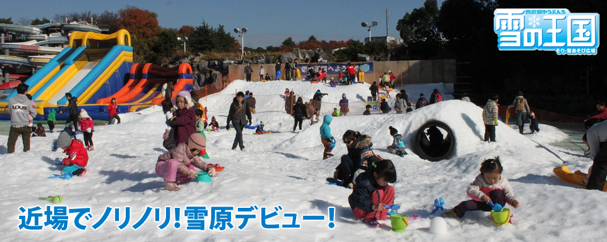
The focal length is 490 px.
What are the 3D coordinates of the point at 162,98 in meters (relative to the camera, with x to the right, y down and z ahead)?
(-7.17, -1.12, 24.97)

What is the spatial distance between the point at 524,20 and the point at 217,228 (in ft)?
58.3

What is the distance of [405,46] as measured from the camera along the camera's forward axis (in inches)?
1462

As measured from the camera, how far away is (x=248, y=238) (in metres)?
4.51

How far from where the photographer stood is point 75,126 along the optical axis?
644 inches

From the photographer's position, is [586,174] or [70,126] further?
[70,126]

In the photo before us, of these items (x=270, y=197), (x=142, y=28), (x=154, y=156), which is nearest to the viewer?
(x=270, y=197)

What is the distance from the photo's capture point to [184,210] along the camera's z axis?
5520 mm

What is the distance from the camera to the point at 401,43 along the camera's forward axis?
41594mm

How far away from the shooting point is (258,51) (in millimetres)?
58938

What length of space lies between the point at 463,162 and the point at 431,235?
5193 mm

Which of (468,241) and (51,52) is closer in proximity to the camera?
(468,241)

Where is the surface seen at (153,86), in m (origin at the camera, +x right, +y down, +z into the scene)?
(-9.20, -2.11, 30.08)

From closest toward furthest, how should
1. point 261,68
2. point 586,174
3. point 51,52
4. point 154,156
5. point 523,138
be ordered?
point 586,174, point 154,156, point 523,138, point 261,68, point 51,52

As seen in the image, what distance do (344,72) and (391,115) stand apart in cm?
1665

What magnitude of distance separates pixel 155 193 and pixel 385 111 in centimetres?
1493

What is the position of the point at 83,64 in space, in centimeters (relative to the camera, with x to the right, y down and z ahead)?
(-1352, -345, 3022)

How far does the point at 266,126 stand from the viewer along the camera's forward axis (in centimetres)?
2042

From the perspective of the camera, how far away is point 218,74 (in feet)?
114

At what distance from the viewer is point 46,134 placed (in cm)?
1482

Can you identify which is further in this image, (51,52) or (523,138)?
(51,52)

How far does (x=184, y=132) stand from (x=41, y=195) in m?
2.32

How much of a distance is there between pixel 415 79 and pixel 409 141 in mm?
18806
